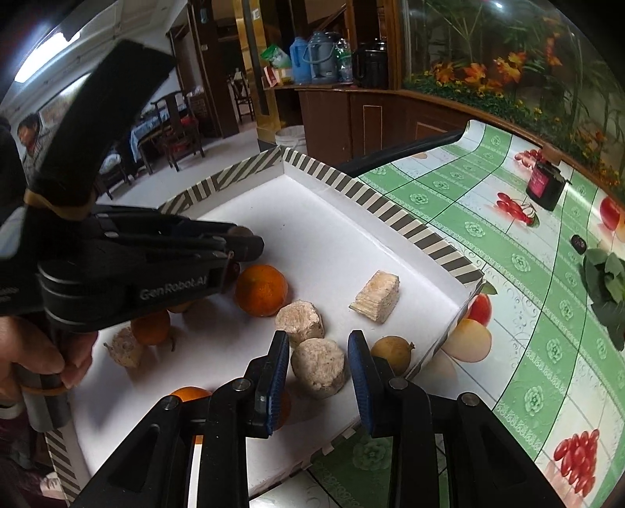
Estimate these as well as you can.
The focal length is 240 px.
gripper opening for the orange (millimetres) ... 33
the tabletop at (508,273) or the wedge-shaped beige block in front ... wedge-shaped beige block
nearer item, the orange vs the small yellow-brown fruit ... small yellow-brown fruit
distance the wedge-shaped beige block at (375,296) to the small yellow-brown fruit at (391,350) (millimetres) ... 31
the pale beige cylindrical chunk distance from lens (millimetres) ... 113
